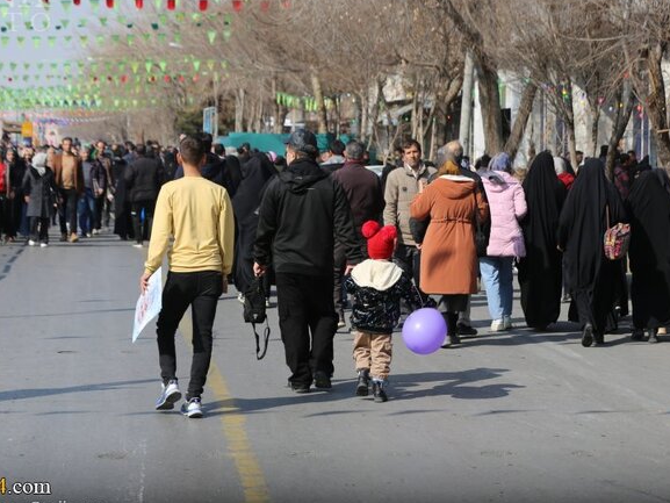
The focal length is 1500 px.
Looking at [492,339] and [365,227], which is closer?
[365,227]

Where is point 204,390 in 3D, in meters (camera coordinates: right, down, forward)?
(-0.92, 0.98, 10.58)

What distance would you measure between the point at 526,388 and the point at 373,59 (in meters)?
28.1

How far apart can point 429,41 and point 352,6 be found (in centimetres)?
634

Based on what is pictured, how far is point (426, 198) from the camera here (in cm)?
1296

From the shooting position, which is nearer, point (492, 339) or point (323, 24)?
point (492, 339)

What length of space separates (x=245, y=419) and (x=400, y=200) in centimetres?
507

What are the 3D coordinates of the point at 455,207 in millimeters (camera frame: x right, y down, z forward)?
(1034, -378, 12890)

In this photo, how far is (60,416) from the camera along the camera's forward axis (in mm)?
9460

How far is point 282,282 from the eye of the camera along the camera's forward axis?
1030 centimetres

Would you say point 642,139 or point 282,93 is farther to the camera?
point 282,93

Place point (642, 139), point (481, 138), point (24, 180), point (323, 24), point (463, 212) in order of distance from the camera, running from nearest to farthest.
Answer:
point (463, 212) → point (24, 180) → point (323, 24) → point (642, 139) → point (481, 138)

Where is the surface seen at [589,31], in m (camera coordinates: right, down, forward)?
(4.26, -3.68, 25.22)

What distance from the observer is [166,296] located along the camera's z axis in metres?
9.37

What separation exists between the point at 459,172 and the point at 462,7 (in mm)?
12812

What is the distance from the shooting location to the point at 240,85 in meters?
63.9

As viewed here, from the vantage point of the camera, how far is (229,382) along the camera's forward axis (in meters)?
11.0

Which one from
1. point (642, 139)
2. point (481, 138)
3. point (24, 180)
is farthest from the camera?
point (481, 138)

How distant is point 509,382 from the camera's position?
1114cm

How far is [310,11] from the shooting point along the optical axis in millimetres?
29430

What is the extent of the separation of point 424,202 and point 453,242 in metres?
0.43

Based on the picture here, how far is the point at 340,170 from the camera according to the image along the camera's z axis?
1398cm

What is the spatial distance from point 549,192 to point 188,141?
570 centimetres
